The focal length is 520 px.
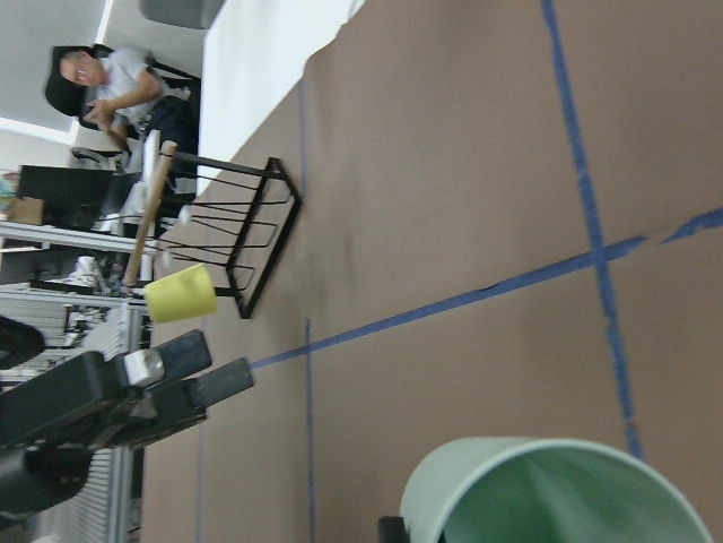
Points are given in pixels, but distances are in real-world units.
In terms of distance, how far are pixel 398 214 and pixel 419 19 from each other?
0.672 feet

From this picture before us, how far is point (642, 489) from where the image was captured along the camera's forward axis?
0.151m

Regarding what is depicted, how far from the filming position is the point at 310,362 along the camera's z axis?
2.150 feet

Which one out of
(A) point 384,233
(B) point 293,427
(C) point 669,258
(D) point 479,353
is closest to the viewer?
(C) point 669,258

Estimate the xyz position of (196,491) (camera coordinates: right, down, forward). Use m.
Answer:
(-0.301, 0.399, 0.940)

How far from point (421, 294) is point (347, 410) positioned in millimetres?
171

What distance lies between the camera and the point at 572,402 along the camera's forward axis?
353 millimetres

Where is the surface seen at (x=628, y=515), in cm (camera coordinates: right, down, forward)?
(8.2, 7.6, 16.0)

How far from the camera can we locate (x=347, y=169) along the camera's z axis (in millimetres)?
633

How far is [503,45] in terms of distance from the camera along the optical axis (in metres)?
0.442

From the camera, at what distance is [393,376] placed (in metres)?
0.516

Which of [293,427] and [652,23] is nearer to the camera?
[652,23]

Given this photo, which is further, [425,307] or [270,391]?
[270,391]

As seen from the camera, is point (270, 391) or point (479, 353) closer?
point (479, 353)

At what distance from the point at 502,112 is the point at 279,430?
0.494m

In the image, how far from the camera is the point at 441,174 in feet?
1.606

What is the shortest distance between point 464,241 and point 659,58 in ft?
0.633

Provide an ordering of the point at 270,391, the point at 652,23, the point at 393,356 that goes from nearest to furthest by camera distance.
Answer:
1. the point at 652,23
2. the point at 393,356
3. the point at 270,391

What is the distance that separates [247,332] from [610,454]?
0.719 meters

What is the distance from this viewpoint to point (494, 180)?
0.434 meters

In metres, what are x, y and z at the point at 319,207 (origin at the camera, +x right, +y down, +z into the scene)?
(-0.057, -0.081, 0.679)

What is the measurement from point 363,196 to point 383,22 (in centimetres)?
20.3

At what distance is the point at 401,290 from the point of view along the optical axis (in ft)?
1.707
